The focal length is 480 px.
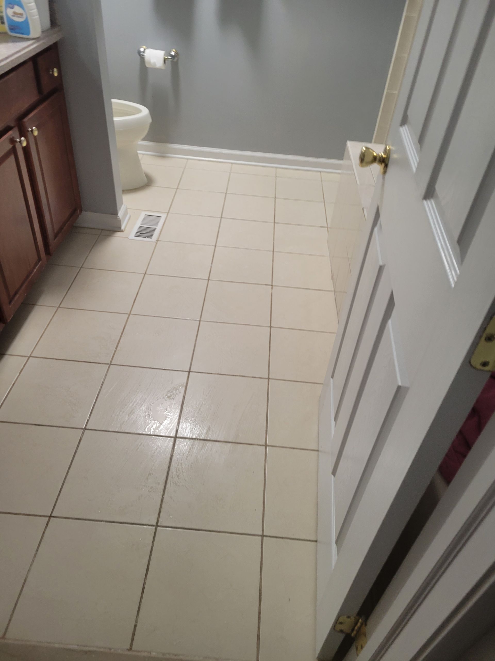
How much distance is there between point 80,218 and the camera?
2502 mm

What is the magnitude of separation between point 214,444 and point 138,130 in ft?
6.31

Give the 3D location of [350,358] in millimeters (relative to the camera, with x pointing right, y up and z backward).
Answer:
(263, -71, -1223)

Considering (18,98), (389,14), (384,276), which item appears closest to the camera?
(384,276)

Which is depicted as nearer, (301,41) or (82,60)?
(82,60)

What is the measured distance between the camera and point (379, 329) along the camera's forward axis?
0.95 metres

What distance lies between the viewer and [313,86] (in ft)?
9.96

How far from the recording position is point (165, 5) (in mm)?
2805

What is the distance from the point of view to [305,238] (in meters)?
2.63

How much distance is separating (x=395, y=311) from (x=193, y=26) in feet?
9.02

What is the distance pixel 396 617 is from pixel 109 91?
2287 mm

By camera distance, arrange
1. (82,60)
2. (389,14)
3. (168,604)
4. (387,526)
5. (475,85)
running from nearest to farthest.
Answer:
(475,85), (387,526), (168,604), (82,60), (389,14)

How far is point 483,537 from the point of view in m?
0.53

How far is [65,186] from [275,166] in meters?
1.62

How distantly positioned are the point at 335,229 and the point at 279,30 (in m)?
1.36

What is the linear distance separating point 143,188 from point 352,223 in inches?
56.9

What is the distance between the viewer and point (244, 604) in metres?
1.20

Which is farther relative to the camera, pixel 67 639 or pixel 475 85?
pixel 67 639

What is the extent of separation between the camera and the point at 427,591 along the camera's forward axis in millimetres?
662

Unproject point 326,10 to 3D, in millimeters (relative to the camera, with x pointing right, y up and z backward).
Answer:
(457, 1847, -2771)

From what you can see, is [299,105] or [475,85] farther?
[299,105]

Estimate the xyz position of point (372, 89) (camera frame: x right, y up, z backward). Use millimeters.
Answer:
(788, 1519, -3021)

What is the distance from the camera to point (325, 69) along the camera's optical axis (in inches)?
117
